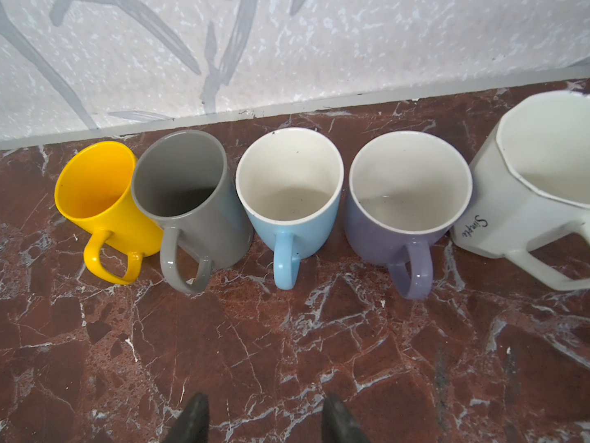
> The light-blue mug at 291,171 closer than 40 cm to the fingertips? Return a boolean.
True
> For a student exercise: find the displacement, in the gripper frame, from the fingertips to the lilac mug at 409,180.
14.2 cm to the right, 2.4 cm up, 19.5 cm forward
> To center the gripper's aim on the white faceted mug at 570,158, which vertical direction in the camera picture?
Up
> which way to nudge the arm for the grey mug at 185,196, left or right
Left
> how far left or right do the fingers have to go to be in line with the yellow mug at 94,200
17.2 cm to the left
> Need the left-right offset of the white faceted mug at 570,158 wrt the fingertips.
23.3 cm to the right
